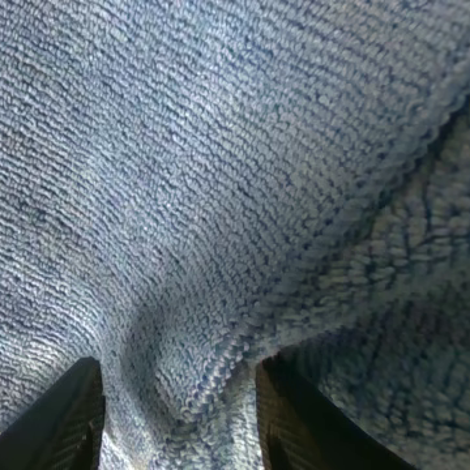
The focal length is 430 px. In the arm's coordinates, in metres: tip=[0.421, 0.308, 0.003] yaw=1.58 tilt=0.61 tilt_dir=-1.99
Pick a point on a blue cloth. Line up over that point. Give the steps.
Blue cloth: pixel (197, 184)
Going straight down, the gripper lands at: (181, 380)
Gap right in the picture ≈ 0.001 m
Gap up in the picture ≈ 0.045 m
Picture right, in the arm's axes = (cos(yaw), sin(yaw)) = (cos(1.58), sin(1.58)) = (-0.009, 1.000)
Picture up, in the arm's axes = (-sin(yaw), cos(yaw)) = (-1.000, -0.009)
Move = gap right · picture right + gap up · picture up = 0.001 · (-0.009, 1.000) + 0.045 · (-1.000, -0.009) = (-0.045, 0.001) m
Target = tip + move = (0.421, 0.308) + (-0.045, 0.001) = (0.376, 0.309) m
Distance to move = √((-0.045)² + 0.001²) = 0.045 m
Lined up to begin with (within 0.02 m)? 0.045 ≥ 0.02, so no
